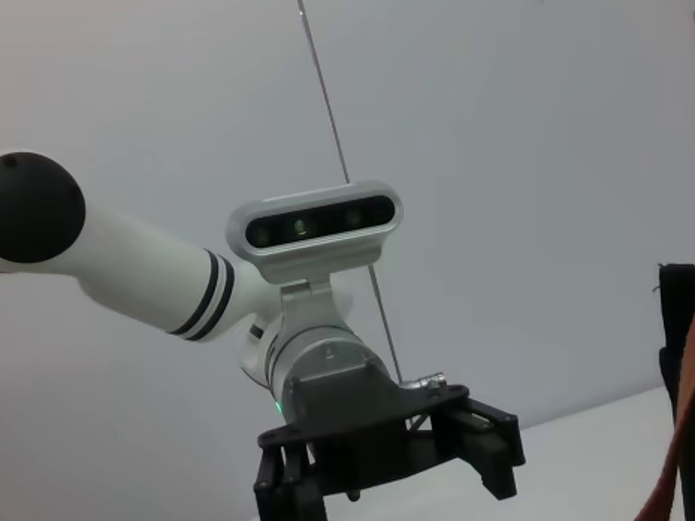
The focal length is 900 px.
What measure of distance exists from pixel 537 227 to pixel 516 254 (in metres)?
0.035

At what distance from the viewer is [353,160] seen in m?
0.875

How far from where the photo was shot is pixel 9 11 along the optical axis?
83.5cm

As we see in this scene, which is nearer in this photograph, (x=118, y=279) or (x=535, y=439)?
(x=118, y=279)

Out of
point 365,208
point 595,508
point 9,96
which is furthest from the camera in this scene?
point 9,96

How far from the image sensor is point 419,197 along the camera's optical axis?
885 millimetres

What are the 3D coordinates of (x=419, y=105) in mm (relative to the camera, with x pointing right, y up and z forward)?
(70, 153, 879)

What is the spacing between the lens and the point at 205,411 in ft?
2.847

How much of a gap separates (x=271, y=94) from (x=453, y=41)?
18.7cm

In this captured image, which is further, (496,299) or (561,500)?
(496,299)

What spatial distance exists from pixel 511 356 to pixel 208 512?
0.329m

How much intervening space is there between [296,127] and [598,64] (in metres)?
0.311

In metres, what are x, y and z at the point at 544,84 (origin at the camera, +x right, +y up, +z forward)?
(0.197, 0.176, 0.893)

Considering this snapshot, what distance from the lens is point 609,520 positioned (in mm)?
635

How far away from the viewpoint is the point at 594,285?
2.991 ft

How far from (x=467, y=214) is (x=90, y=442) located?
16.35 inches

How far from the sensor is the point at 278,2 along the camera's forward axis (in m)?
0.860

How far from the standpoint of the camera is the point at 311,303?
1.692 ft

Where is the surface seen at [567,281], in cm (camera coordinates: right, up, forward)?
(22.2, -2.1, 90.8)

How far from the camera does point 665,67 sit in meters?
0.906

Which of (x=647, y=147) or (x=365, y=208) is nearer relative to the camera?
(x=365, y=208)

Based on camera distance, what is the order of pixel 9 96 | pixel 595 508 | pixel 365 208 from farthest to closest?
1. pixel 9 96
2. pixel 595 508
3. pixel 365 208

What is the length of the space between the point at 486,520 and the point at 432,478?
137mm
